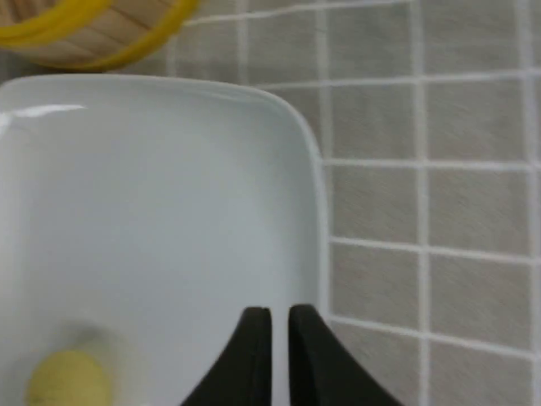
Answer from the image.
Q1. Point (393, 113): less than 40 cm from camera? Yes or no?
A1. Yes.

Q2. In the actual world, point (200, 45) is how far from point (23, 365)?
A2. That's roughly 25.1 cm.

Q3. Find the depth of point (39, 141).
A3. It's roughly 34.6 cm from the lens.

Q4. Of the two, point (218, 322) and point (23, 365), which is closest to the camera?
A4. Point (218, 322) is in front.

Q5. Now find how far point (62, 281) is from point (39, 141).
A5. Roughly 9.6 cm in a straight line.

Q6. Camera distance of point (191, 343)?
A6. 30.3 cm or so.

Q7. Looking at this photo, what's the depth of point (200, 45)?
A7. 31.6 cm or so.

